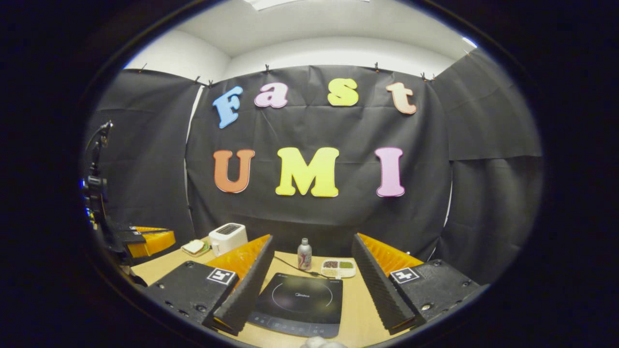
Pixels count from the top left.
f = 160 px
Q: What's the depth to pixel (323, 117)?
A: 88.4 centimeters.
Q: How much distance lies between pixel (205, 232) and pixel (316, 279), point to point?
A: 97.2 centimeters.
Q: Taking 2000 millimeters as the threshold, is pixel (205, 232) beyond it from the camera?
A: Nope.
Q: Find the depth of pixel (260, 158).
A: 91.9 centimeters.
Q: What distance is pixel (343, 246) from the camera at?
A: 83.5 centimeters.
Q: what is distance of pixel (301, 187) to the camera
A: 88.7 centimeters.
